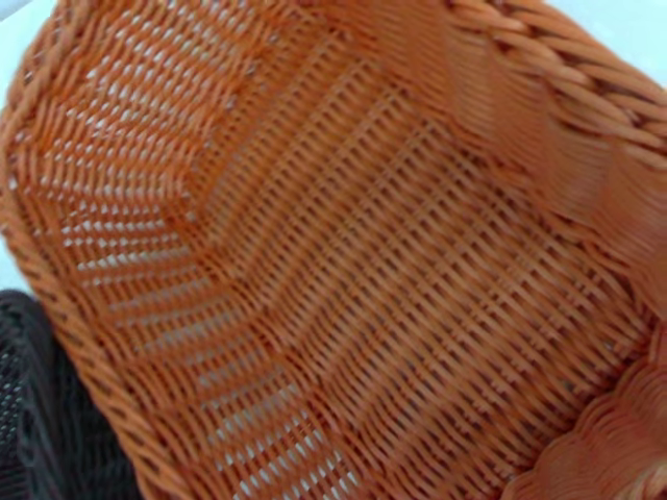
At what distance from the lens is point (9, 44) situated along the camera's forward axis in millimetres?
505
